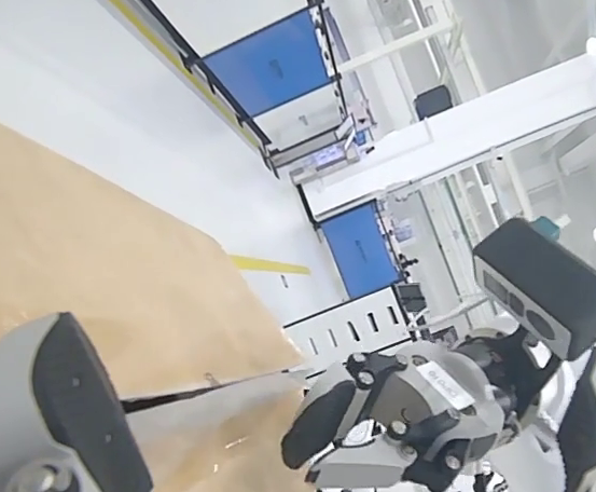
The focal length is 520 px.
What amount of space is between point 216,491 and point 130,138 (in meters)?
2.376

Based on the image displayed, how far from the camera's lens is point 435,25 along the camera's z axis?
6.173m

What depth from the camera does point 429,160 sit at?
219.55 inches

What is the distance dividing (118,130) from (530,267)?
232.5 centimetres

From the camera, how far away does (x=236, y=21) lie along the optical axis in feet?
11.370

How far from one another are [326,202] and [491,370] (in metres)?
5.535

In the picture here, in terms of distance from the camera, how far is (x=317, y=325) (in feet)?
9.884

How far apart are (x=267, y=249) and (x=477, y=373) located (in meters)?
3.713

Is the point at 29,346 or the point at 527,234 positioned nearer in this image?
the point at 29,346

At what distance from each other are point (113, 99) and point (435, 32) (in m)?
4.815

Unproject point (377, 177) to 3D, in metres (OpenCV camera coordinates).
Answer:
(0.870, -0.732, 5.698)

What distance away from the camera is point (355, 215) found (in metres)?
5.879

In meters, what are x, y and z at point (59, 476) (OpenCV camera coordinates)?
(-0.036, 0.034, 0.074)

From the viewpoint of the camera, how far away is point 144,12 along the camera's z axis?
321.0 centimetres

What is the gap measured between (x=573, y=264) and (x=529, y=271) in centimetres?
1.9

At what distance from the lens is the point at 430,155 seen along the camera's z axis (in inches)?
219.47

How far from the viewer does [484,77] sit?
6188 mm

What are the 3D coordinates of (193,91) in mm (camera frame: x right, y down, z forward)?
(-697, -1030, 3696)

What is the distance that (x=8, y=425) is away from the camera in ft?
0.259
